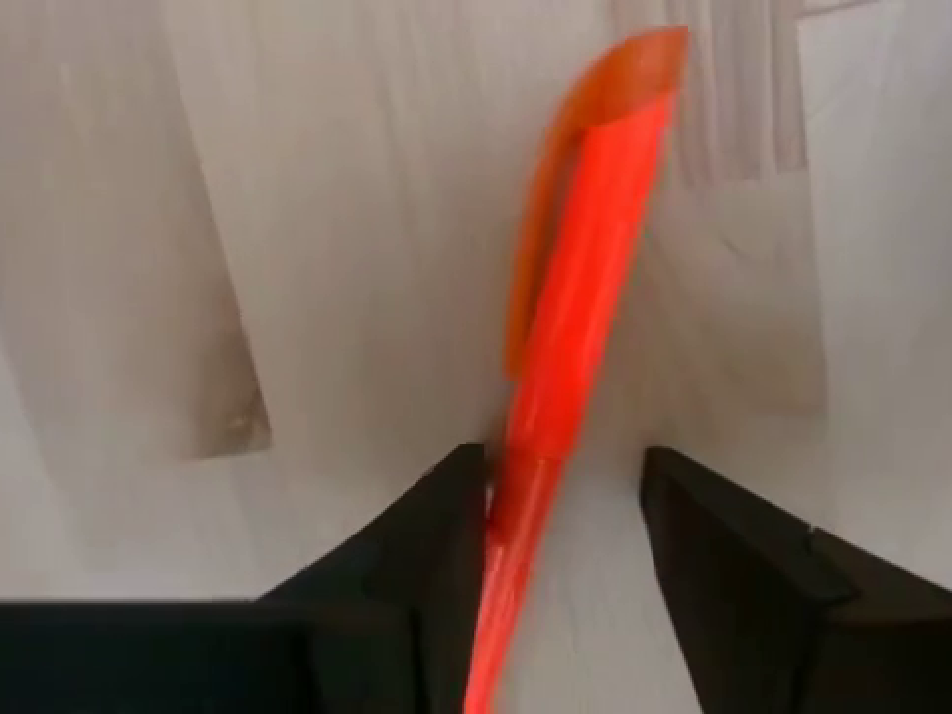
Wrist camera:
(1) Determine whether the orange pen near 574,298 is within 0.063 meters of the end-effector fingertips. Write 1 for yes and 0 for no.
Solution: 1
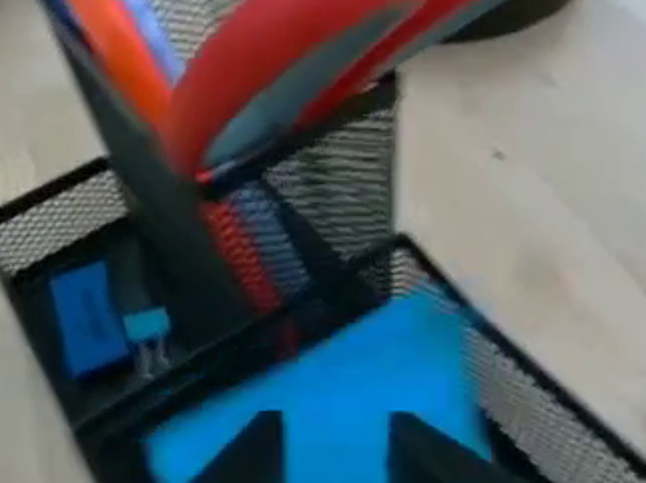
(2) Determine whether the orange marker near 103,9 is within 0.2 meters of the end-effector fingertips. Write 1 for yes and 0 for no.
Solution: 1
